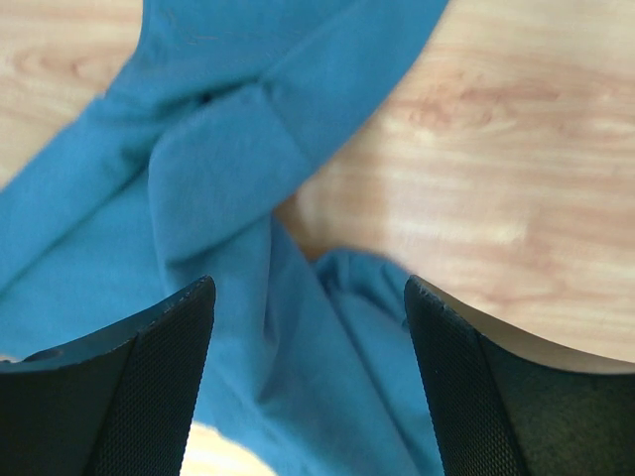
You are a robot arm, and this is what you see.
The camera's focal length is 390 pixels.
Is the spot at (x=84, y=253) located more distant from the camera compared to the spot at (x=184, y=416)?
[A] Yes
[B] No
[A]

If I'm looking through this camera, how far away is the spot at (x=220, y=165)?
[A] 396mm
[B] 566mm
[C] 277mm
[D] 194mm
[D]

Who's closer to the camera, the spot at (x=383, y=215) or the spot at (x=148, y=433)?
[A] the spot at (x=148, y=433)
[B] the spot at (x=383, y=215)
[A]

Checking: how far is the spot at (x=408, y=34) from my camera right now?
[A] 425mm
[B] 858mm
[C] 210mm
[C]

